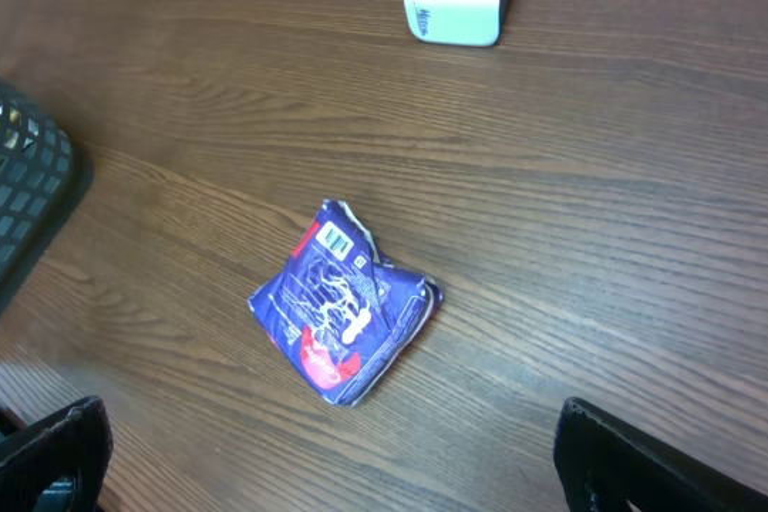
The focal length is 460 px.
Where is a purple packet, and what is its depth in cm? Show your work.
Location: (342, 310)
Edge pixels: (289, 259), (396, 356)
Span in pixels = sqrt((396 - 289)^2 + (356 - 259)^2) = 144 px
Actual span ≈ 12.1 cm
Distance from the camera = focal length * actual span / span in pixels = 460 * 12.1 / 144 = 38.7 cm
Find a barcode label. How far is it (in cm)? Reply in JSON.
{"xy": [332, 239], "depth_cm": 38.6}
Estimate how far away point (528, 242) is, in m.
0.381
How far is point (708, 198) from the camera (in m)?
0.338
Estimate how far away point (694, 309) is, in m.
0.325
